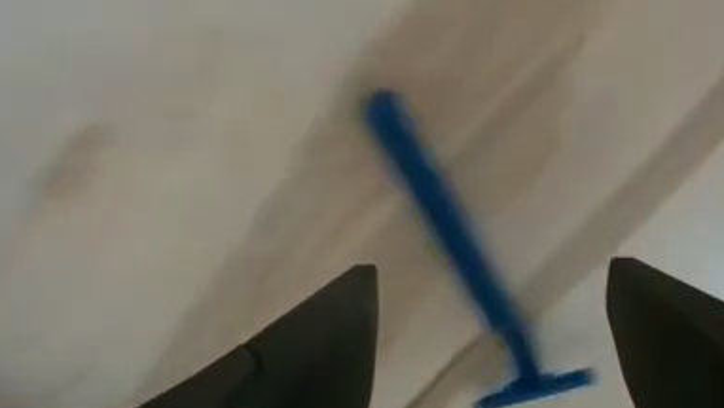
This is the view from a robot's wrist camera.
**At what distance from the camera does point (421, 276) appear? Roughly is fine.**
approx. 21cm

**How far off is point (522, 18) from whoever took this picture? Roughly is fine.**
approx. 18cm

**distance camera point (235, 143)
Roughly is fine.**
approx. 19cm

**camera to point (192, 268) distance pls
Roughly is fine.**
approx. 20cm

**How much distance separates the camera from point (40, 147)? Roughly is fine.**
approx. 19cm

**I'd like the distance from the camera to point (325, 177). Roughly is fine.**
approx. 19cm

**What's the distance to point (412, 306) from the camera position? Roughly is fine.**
approx. 21cm

